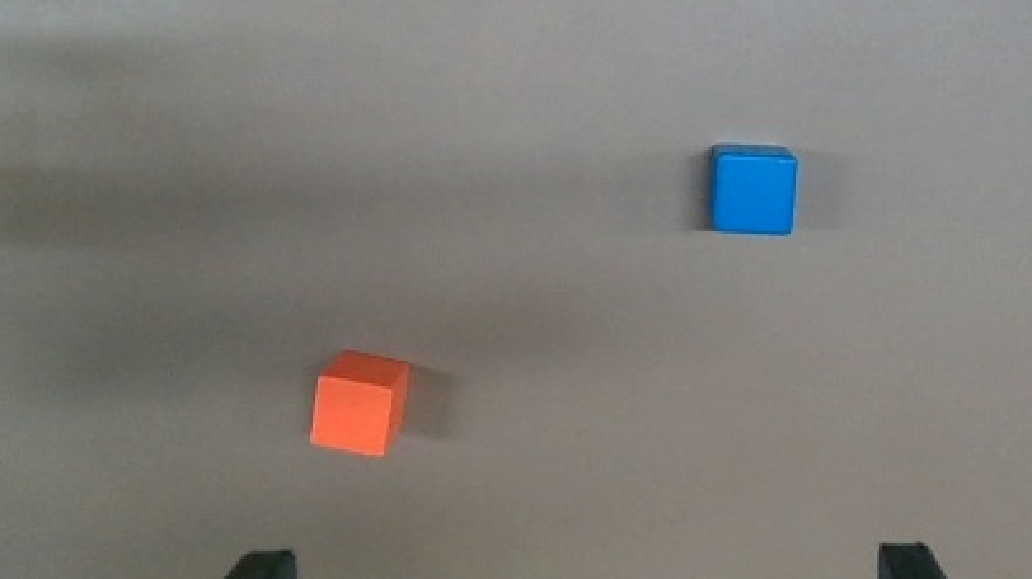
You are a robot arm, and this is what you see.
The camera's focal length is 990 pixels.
Which word wrongly describes where the orange-red cube at pixel (359,405) is relative to the blue block at pixel (751,191), left or right?
right

Does a band rising from the image's bottom edge touch the orange-red cube at pixel (359,405) before it touches the blue block at pixel (751,191)?
yes

Suppose the robot is aiming for the blue block at pixel (751,191) but is positioned above the orange-red cube at pixel (359,405) by mistake. To fix this, should it move right or left?
right

